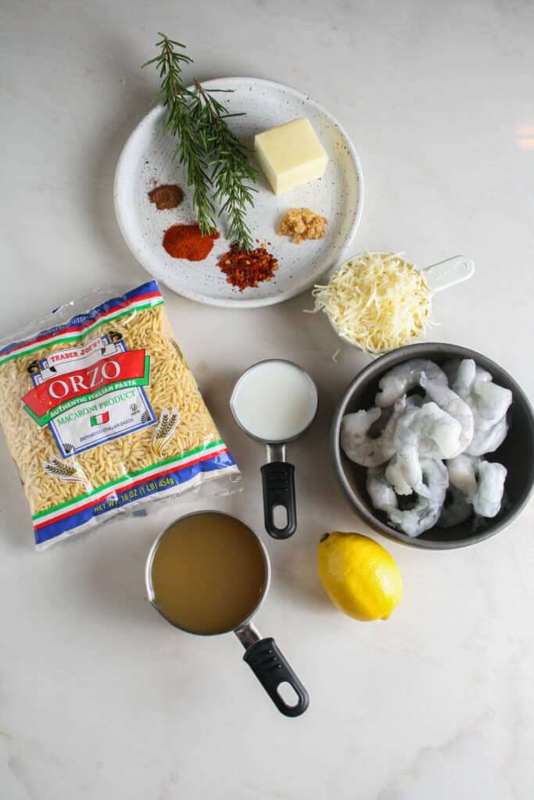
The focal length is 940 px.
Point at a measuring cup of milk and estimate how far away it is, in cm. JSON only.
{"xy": [274, 426], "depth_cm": 74.4}
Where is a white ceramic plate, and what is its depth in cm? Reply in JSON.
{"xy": [266, 209], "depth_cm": 80.3}
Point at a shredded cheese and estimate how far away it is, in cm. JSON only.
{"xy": [376, 301], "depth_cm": 73.1}
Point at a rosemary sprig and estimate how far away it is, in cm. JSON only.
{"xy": [205, 146], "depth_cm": 77.7}
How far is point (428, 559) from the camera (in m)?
0.762
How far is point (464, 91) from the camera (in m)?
0.845
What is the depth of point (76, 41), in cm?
83.1
